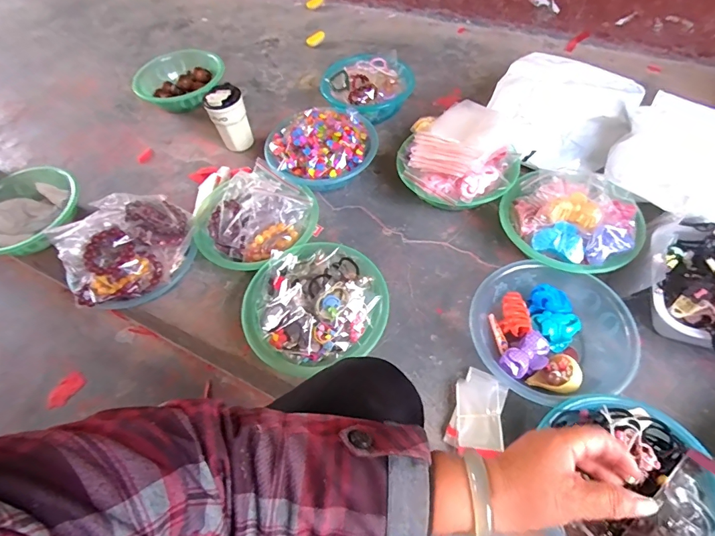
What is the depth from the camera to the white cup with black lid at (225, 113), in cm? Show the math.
Opposite edges: (218, 85), (237, 152)
True size across the line of sight ≈ 16.5 cm
Size in pixels = √((237 − 218)² + (152 − 85)²) = 70 px
Focal length ≈ 410 px
Depth = focal length × true size ÷ size in pixels = 410 × 16.5 ÷ 70 = 96.6 cm
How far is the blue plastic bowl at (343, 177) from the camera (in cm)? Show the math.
Opposite edges: (263, 151), (377, 151)
True size across the line of sight ≈ 25.1 cm
Size in pixels = 377 − 263 = 114 px
Depth = focal length × true size ÷ size in pixels = 410 × 25.1 ÷ 114 = 90.3 cm
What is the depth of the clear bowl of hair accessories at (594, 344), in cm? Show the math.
Opposite edges: (470, 333), (638, 333)
True size across the line of sight ≈ 27.1 cm
Size in pixels = 638 − 470 = 168 px
Depth = focal length × true size ÷ size in pixels = 410 × 27.1 ÷ 168 = 66.1 cm
